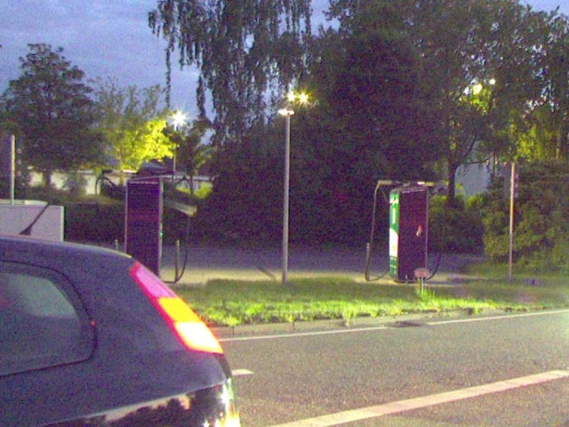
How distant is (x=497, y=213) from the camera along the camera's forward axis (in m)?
23.4

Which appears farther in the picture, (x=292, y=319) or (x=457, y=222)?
(x=457, y=222)

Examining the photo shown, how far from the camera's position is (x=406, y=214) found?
18.5 metres

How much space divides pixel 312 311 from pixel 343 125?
24.6 metres

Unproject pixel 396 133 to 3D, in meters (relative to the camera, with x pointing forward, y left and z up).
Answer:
(36.74, -5.29, 3.58)

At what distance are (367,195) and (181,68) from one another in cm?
1002

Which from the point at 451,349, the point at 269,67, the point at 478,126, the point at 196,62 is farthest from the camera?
the point at 478,126

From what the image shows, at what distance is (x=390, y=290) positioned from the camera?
642 inches

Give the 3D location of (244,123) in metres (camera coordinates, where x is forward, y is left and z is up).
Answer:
(34.90, 1.75, 3.81)

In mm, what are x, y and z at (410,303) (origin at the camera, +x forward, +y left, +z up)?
(13918, -2248, -1531)

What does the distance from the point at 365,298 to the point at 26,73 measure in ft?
118

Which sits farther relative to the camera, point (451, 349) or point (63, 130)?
point (63, 130)

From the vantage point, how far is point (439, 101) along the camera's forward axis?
42393 mm

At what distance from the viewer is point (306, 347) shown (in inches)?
387

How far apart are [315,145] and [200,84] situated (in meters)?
5.87

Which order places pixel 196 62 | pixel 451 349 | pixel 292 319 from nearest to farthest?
1. pixel 451 349
2. pixel 292 319
3. pixel 196 62

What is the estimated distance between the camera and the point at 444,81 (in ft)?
136

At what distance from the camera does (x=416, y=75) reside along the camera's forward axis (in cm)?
3602

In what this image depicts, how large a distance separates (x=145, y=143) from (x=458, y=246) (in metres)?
40.1

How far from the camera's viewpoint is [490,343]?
10292 millimetres

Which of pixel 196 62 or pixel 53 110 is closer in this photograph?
pixel 196 62

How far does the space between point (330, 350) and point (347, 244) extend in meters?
26.5

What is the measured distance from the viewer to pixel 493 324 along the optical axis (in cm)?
1209
